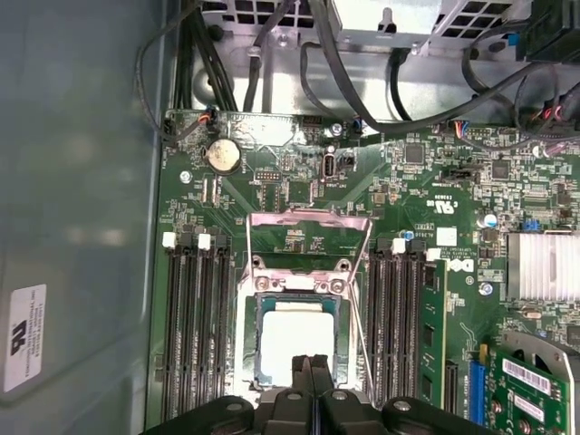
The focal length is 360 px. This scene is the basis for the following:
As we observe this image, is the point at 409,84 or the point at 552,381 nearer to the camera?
the point at 552,381

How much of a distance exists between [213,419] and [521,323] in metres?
0.221

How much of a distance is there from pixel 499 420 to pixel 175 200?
0.231 meters

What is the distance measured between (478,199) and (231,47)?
0.652 ft

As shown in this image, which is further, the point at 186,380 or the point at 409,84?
the point at 409,84

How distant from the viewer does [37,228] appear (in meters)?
0.117

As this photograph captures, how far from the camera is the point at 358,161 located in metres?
0.234

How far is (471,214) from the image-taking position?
0.234m

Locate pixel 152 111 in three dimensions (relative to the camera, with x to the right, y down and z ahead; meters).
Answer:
(-0.082, -0.067, 0.215)

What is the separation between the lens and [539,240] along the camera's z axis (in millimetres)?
225

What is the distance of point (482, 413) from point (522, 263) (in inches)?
3.76

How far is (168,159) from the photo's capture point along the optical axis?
0.229m

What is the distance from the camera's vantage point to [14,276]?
0.351 ft

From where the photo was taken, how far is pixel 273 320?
0.217m

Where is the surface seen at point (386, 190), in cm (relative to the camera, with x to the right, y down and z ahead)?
(6.3, -2.1, 23.2)

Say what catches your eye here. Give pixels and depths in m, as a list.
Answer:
- cpu (294, 340): 0.216 m
- green motherboard (299, 177): 0.231 m

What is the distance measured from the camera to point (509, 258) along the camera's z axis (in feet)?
0.757

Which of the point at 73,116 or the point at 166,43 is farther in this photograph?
the point at 166,43
